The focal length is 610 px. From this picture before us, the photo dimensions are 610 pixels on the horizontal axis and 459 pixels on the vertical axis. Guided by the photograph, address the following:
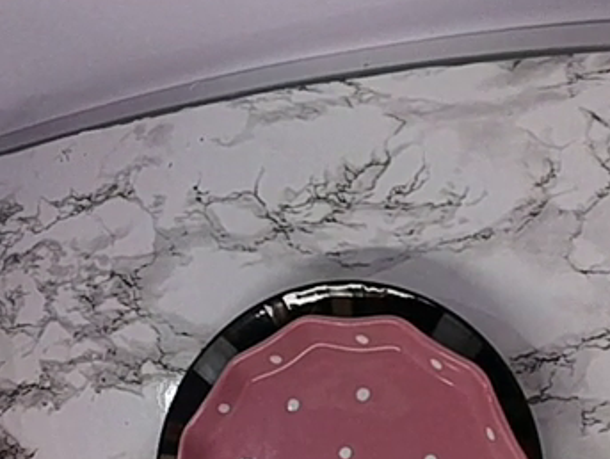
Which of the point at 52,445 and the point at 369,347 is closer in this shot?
the point at 369,347

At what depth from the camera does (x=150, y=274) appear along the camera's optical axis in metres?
0.432

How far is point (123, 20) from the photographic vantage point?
43.4 cm

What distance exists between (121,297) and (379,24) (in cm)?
26.9

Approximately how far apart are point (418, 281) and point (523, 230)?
0.219 ft

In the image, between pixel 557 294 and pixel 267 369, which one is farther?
pixel 267 369

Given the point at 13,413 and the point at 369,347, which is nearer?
the point at 369,347

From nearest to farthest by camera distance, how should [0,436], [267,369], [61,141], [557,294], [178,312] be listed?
1. [557,294]
2. [267,369]
3. [178,312]
4. [0,436]
5. [61,141]

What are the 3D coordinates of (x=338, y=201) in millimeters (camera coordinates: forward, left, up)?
(385, -21, 17)

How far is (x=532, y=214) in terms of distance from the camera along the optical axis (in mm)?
329

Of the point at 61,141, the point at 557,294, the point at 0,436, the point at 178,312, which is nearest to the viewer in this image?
the point at 557,294

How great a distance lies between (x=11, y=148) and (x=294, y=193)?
347 mm

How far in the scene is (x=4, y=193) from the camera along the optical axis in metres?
0.556

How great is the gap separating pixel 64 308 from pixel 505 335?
0.335 metres

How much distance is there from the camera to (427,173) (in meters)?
0.366

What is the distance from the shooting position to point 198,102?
0.472 meters

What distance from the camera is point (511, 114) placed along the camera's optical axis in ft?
1.166

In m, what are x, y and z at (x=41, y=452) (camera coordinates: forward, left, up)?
(0.425, 0.207, -0.168)

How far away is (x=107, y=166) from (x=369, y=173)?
23.4 centimetres

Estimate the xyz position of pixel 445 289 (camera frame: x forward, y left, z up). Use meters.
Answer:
(0.335, -0.078, -0.033)

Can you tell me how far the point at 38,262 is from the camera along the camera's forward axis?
1.625 ft

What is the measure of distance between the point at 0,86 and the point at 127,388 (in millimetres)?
320

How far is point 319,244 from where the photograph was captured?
0.380 metres
